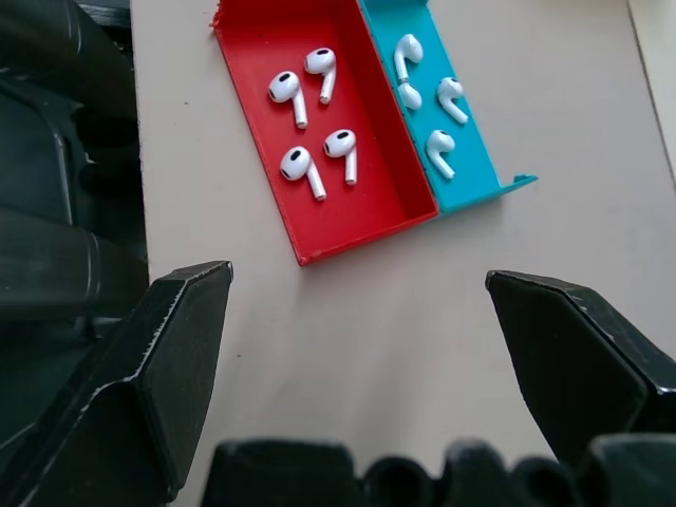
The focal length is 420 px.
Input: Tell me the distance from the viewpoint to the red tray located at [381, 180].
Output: 246 mm
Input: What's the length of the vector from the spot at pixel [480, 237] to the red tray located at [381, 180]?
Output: 73 mm
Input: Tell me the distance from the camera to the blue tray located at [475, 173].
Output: 267 mm
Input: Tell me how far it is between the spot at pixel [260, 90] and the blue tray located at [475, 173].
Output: 142 mm
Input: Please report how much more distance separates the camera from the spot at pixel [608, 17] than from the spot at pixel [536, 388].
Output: 261 mm
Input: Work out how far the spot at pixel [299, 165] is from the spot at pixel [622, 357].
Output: 180 mm
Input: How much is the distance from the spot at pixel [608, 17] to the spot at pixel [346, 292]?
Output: 333 mm
